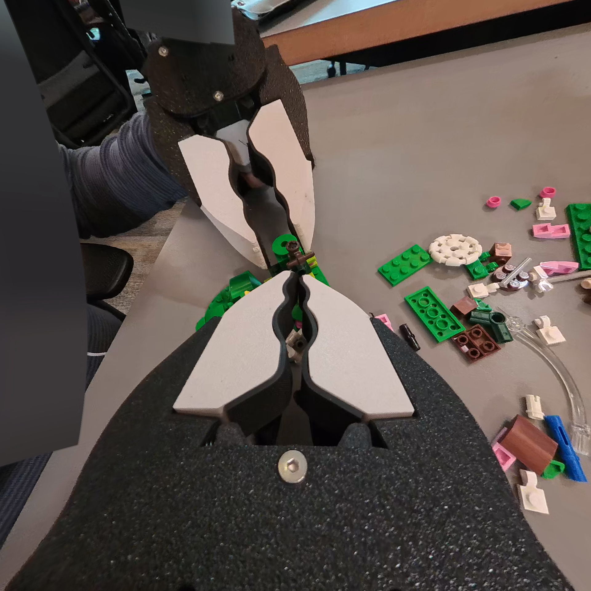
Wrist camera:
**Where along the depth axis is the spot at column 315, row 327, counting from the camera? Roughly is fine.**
9 cm

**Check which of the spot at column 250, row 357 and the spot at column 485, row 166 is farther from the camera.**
the spot at column 485, row 166

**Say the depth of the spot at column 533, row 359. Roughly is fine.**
13 cm

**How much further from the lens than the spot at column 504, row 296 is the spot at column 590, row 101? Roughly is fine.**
5 cm

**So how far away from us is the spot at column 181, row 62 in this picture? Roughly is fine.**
15 cm

